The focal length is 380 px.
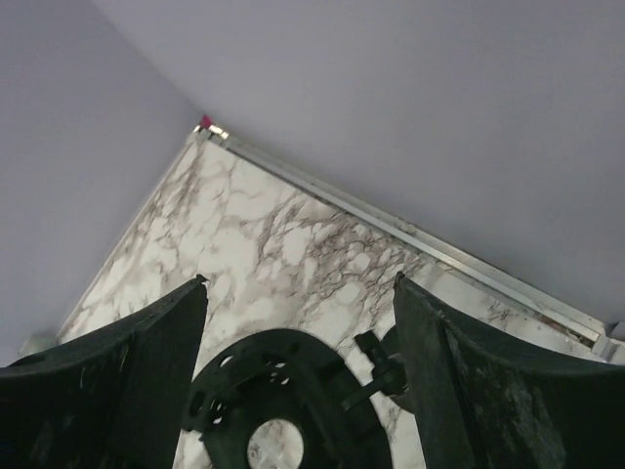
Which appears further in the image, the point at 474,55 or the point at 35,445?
the point at 474,55

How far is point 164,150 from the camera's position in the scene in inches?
25.48

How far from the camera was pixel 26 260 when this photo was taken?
1.783ft

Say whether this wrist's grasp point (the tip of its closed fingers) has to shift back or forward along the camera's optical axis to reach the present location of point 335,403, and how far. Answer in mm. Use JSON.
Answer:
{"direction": "forward", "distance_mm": 21}

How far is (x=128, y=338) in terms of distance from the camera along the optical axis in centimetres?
8.9

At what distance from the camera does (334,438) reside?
0.160m

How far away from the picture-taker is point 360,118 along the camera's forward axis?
13.20 inches

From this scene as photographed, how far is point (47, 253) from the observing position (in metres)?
0.564

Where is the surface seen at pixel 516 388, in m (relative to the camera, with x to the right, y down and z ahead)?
(0.032, 0.024, 0.060)

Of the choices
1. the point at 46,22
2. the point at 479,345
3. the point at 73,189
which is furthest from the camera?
the point at 73,189

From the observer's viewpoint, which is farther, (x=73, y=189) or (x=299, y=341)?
(x=73, y=189)

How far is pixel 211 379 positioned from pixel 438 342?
127 mm

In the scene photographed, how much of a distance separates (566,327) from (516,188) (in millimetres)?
223

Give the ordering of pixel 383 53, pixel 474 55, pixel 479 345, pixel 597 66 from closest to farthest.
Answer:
pixel 479 345
pixel 597 66
pixel 474 55
pixel 383 53

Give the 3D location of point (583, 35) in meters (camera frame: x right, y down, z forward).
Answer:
(0.109, -0.082, 0.155)

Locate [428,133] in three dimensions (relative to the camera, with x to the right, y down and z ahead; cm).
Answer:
(8.7, -7.9, 29.4)

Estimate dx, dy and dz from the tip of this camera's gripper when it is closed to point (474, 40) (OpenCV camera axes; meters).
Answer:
(0.085, -0.116, 0.039)

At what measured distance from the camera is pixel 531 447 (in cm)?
6.1

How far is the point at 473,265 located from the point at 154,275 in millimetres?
467

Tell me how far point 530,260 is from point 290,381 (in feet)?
1.092

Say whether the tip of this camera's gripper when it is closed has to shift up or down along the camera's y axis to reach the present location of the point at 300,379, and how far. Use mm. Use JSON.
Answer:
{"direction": "down", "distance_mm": 45}

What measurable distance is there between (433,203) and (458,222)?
3.6cm

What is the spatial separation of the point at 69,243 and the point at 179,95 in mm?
289

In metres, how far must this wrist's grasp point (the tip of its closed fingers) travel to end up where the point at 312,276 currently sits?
0.371

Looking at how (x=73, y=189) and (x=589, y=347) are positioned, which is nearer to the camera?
(x=589, y=347)

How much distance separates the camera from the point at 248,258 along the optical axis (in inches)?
21.96

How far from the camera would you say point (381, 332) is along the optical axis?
47.0 cm
